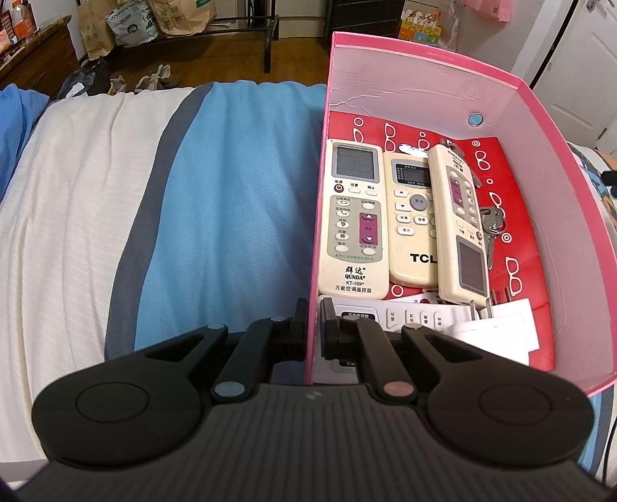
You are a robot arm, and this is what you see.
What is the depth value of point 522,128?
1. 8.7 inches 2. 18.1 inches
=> 1
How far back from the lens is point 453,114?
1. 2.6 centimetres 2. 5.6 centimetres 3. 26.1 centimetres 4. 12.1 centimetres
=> 3
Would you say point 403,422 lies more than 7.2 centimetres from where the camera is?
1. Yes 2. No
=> 2
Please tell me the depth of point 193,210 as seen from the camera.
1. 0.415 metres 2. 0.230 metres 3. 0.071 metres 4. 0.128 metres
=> 2
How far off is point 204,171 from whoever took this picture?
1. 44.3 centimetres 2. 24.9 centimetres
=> 2
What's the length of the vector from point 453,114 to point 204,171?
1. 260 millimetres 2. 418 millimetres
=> 1
